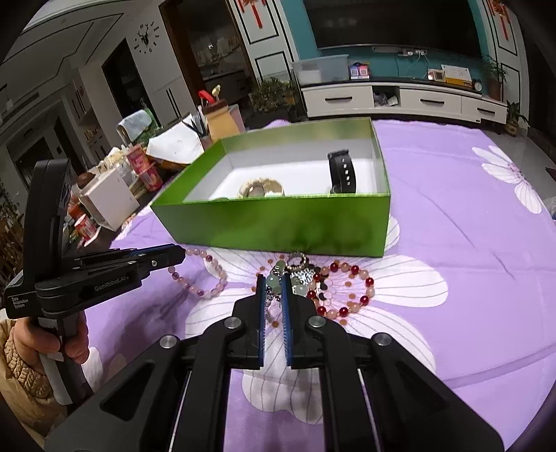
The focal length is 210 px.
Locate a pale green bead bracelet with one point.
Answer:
(275,281)

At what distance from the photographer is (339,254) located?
201 millimetres

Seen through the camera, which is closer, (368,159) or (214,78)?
(368,159)

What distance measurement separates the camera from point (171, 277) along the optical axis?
0.802 feet

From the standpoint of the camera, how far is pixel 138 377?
0.140ft

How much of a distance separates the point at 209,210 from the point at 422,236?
22.6cm

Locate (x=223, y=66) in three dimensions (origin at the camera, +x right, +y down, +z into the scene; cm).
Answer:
(-99.8, -309.5, 320.8)

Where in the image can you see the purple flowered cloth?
(469, 243)

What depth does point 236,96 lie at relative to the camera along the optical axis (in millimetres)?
3224

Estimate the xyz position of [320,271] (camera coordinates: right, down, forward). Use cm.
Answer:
(4.2, 4.2, 19.4)

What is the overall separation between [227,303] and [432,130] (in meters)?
0.530

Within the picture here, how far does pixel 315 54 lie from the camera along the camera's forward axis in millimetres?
1509

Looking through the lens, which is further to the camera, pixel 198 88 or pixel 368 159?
pixel 198 88

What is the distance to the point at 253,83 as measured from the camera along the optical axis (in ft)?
6.185

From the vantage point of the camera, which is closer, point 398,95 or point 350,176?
point 350,176

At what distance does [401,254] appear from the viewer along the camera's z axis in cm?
18.2

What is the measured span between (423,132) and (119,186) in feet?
2.336

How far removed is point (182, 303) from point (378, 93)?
77.58 inches

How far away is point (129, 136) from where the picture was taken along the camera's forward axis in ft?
1.661
